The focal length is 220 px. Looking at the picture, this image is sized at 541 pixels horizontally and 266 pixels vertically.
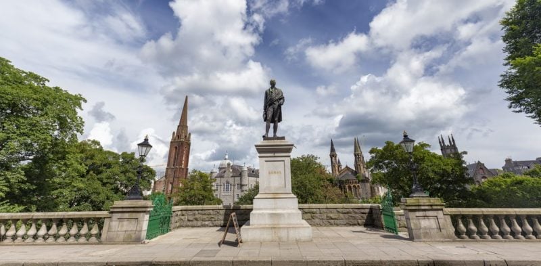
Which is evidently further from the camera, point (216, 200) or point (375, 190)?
point (375, 190)

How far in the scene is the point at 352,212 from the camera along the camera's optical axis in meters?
10.5

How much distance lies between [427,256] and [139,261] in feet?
20.0

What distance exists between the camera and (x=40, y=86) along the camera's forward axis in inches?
692

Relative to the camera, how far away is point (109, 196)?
2492 centimetres

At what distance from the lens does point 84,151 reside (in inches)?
1043

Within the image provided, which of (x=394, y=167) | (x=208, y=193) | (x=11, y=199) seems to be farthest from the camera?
(x=208, y=193)

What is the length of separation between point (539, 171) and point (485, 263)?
39602 mm

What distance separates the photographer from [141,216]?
22.9 feet

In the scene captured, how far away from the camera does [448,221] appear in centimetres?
687

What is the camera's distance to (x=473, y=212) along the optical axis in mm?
6820

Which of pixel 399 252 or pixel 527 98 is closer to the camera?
pixel 399 252

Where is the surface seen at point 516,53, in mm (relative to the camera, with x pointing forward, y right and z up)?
(14734, 16451, 5326)

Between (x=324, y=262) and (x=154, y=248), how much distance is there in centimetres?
462

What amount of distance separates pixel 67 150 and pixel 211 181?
2149 centimetres

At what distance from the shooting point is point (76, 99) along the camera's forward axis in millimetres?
19219

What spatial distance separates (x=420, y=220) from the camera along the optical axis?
6.90m

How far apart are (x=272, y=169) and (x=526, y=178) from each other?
35400 millimetres

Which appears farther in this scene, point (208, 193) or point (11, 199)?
point (208, 193)

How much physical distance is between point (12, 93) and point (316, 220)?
823 inches

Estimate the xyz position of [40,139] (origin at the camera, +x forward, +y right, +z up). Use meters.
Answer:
(15.42, -16.09, -0.47)

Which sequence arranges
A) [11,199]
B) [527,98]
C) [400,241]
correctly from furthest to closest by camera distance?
1. [11,199]
2. [527,98]
3. [400,241]

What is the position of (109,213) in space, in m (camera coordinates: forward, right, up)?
(7.10, -5.17, -2.59)
